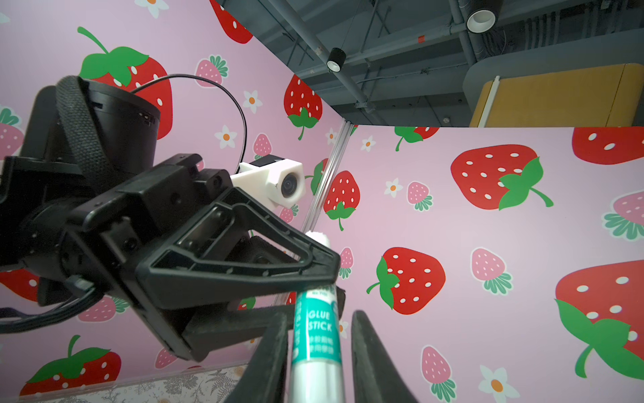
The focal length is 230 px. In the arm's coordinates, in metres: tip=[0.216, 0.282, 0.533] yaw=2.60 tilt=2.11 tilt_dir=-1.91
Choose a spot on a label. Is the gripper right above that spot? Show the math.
Label: at (319, 320)
Spot straight below the gripper: (319, 326)
Offset right in the picture ≈ -0.003 m
Offset up in the picture ≈ -0.012 m, after correcting for the viewing angle (in raw pixels, the point is above the landing spot)
Picture right, in the arm's axes = (cos(yaw), sin(yaw)) = (cos(2.60), sin(2.60)) = (-0.857, 0.516)
Picture up, in the arm's axes = (-sin(yaw), cos(yaw)) = (-0.516, -0.857)
Move = offset right × picture right + offset up × picture up = -0.003 × (-0.857, 0.516) + (-0.012) × (-0.516, -0.857) = (0.009, 0.009) m
Target = tip + move = (0.216, 0.282) + (0.009, 0.009) = (0.225, 0.291) m
Length of the move = √(0.009² + 0.009²) = 0.013 m
Lined up (within 0.02 m)? 0.013 < 0.02, so yes
